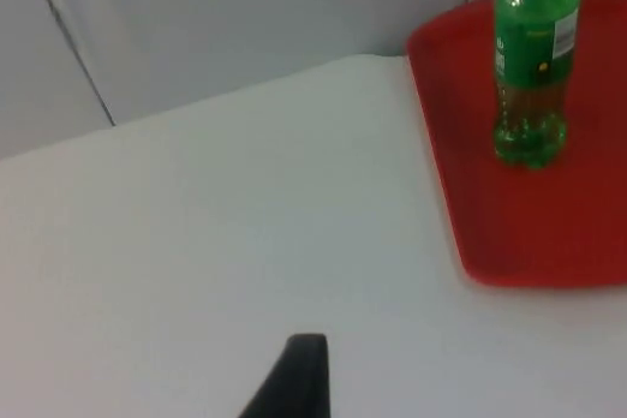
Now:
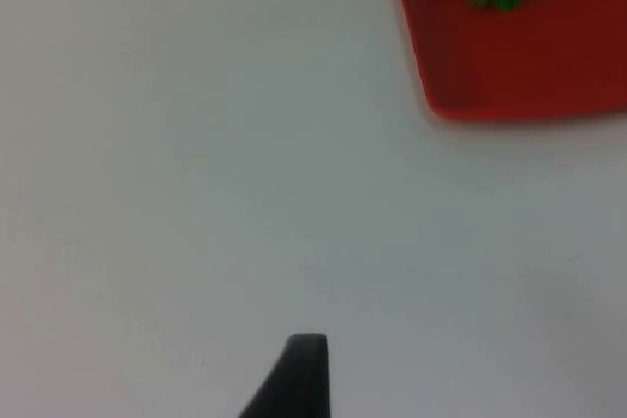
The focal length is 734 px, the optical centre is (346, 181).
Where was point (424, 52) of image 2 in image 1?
[458, 212]
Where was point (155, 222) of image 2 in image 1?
[198, 388]
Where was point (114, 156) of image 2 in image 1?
[160, 315]
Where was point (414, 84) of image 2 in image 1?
[449, 244]
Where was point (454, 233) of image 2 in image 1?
[492, 409]
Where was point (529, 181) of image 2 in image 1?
[565, 354]
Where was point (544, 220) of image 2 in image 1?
[582, 398]
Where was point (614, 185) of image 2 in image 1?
out of view
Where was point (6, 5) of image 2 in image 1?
[60, 153]
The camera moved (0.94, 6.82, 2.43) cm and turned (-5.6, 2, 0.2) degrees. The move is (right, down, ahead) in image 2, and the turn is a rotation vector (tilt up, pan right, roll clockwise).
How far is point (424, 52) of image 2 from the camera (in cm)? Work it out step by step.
In image 1: (458, 212)
Lens distortion: small
With the camera's turn undone = (458, 212) rotated by (5.6, -2, -0.2) degrees = (432, 140)
Parallax in y = 140 - 52 = 88 px
Pixels from centre = 140 - 181 = -41 px
Depth = (focal length * move down - pixels from centre * move ahead) / parallax = (734 * 6.82 - (-41) * 2.43) / 88 = (5005.88 - (-99.63)) / 88 = 5105.51 / 88 = 58.0 cm
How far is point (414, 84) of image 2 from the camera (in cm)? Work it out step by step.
In image 1: (449, 244)
Lens distortion: small
With the camera's turn undone = (449, 244) rotated by (5.6, -2, -0.2) degrees = (423, 172)
Parallax in y = 172 - 84 = 88 px
Pixels from centre = 172 - 181 = -9 px
Depth = (focal length * move down - pixels from centre * move ahead) / parallax = (734 * 6.82 - (-9) * 2.43) / 88 = (5005.88 - (-21.87)) / 88 = 5027.75 / 88 = 57.1 cm
